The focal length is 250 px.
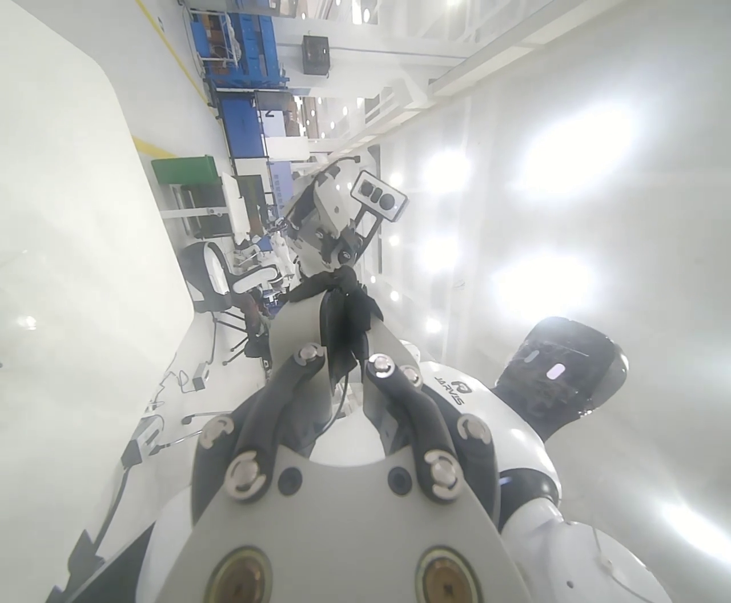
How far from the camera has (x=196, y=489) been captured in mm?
69

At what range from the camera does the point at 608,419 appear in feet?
8.58

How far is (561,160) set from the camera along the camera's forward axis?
213.0cm

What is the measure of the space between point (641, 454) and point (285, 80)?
6867 mm

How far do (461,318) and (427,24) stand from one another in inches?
172.32

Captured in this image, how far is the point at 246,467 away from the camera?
66 millimetres

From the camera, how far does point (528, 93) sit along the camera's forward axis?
99.09 inches

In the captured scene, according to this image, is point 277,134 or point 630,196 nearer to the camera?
point 630,196

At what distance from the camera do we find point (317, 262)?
10.17 inches

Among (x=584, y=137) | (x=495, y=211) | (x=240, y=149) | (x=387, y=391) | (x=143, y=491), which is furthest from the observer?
(x=240, y=149)

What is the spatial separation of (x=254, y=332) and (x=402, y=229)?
413.4cm

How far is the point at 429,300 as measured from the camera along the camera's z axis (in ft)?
16.06

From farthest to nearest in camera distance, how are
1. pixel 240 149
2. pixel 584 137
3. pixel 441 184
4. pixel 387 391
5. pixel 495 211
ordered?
pixel 240 149, pixel 441 184, pixel 495 211, pixel 584 137, pixel 387 391

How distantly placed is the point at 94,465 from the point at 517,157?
11.429 feet

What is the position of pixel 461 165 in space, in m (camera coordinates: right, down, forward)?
(1.503, -1.843, 3.499)

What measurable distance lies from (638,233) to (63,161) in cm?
300.3

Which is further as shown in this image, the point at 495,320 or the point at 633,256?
the point at 495,320

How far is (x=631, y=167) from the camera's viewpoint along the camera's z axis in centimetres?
184.4

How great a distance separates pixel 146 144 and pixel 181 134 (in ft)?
3.51

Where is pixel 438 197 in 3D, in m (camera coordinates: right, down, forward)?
(1.401, -1.635, 4.093)

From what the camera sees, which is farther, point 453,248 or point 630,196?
point 453,248

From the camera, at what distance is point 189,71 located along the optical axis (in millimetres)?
3680

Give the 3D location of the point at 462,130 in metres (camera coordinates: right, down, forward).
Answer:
(1.487, -2.262, 3.411)
